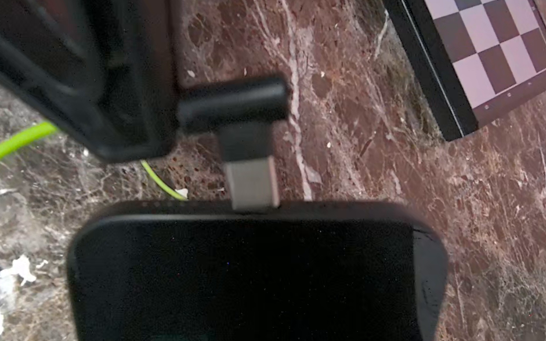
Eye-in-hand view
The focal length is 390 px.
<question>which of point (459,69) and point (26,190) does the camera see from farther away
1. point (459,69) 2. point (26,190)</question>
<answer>1. point (459,69)</answer>
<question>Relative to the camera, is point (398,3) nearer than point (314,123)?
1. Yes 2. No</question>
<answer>2. No</answer>
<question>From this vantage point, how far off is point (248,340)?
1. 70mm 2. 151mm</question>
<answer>1. 70mm</answer>
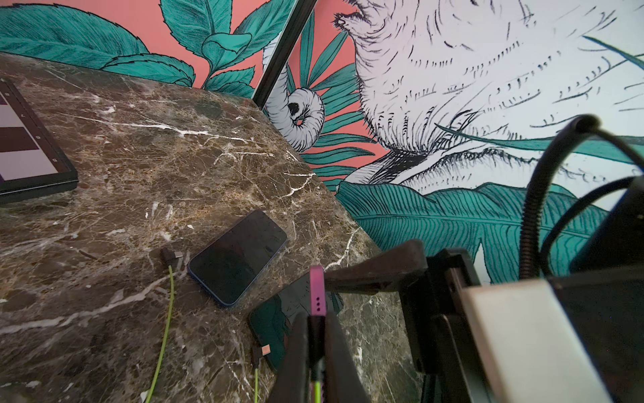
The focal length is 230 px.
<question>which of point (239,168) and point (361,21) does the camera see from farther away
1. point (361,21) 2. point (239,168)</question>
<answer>1. point (361,21)</answer>
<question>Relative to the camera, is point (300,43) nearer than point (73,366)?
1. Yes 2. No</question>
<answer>2. No</answer>
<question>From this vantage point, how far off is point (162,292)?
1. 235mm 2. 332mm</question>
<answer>1. 235mm</answer>
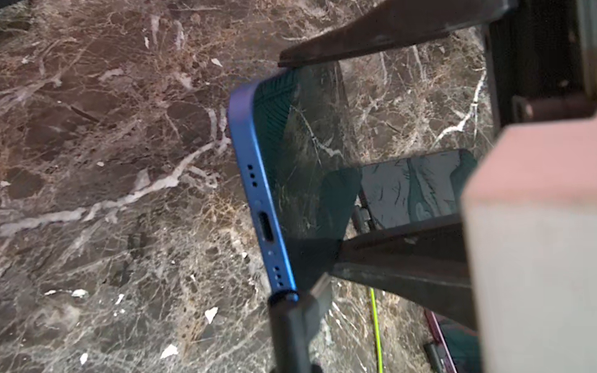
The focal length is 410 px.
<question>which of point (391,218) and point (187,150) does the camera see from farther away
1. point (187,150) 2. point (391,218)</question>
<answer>2. point (391,218)</answer>
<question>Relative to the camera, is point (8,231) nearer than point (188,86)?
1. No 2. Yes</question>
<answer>2. Yes</answer>
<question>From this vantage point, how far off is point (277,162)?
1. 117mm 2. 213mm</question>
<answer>1. 117mm</answer>
